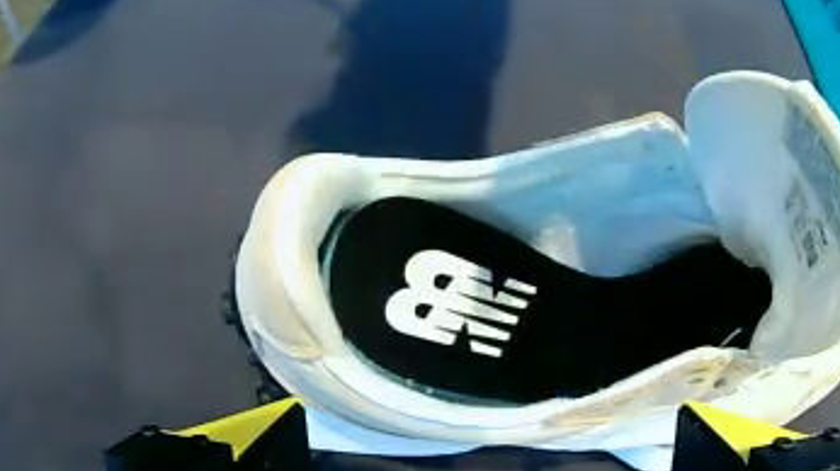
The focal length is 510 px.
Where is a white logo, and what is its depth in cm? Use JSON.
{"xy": [445, 299], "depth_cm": 15.3}
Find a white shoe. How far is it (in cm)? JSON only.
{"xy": [537, 294], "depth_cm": 17.4}
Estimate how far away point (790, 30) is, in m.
0.414
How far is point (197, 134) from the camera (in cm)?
23.9
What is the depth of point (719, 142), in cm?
13.3
